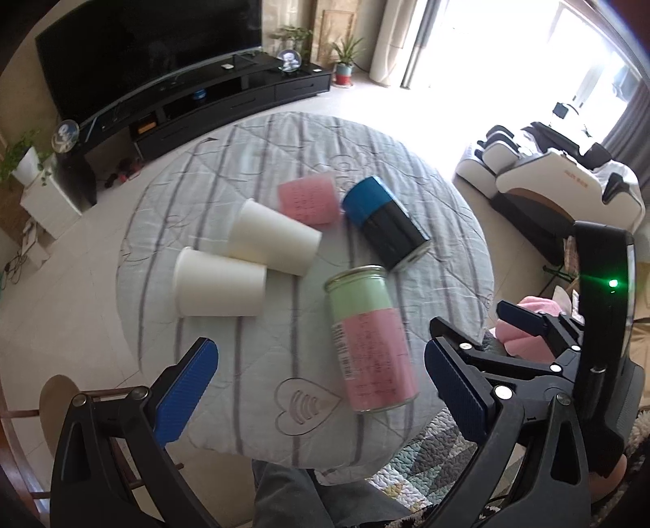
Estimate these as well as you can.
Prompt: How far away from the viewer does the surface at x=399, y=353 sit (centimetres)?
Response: Estimated at 19.8 cm.

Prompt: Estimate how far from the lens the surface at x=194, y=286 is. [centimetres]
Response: The camera is 20.4 cm from the surface at x=194, y=286.

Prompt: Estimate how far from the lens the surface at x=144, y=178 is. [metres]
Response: 1.192 m from the camera.

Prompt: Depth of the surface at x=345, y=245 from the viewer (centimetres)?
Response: Approximately 31.0 cm.

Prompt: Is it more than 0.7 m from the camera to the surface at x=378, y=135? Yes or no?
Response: no

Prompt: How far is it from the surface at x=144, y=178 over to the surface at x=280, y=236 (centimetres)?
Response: Around 149.2 cm.

